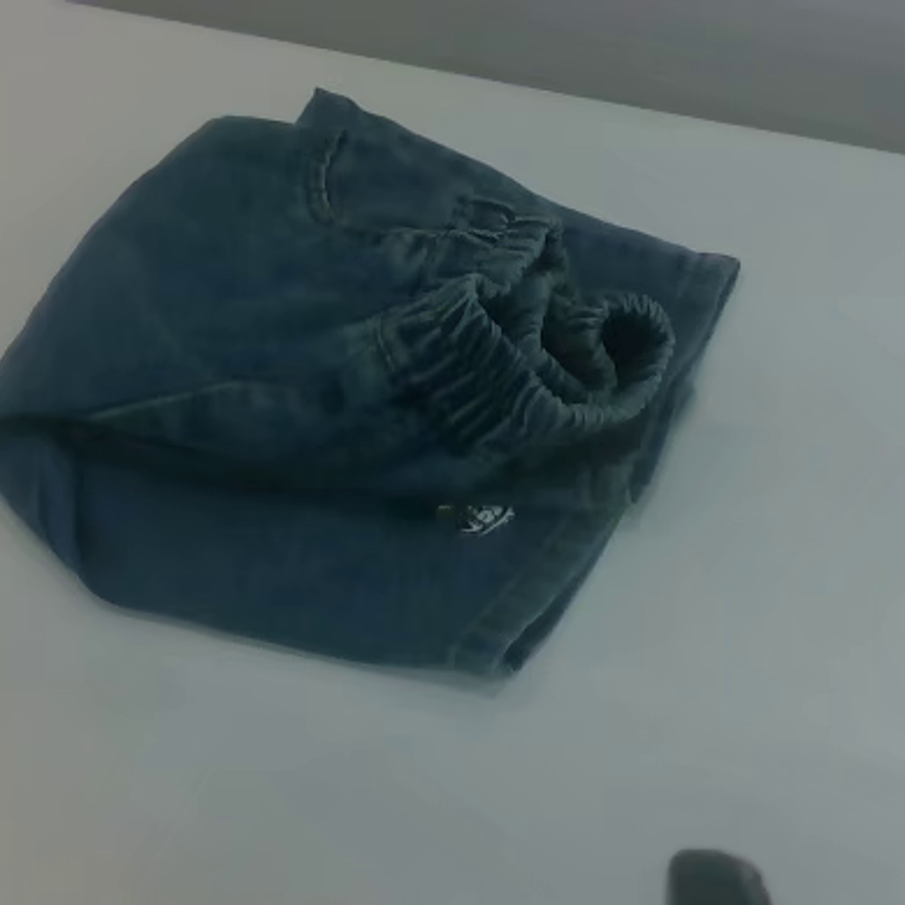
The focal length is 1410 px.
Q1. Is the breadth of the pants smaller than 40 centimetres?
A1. yes

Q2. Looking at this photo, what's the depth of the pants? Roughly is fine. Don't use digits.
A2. fifty-four centimetres

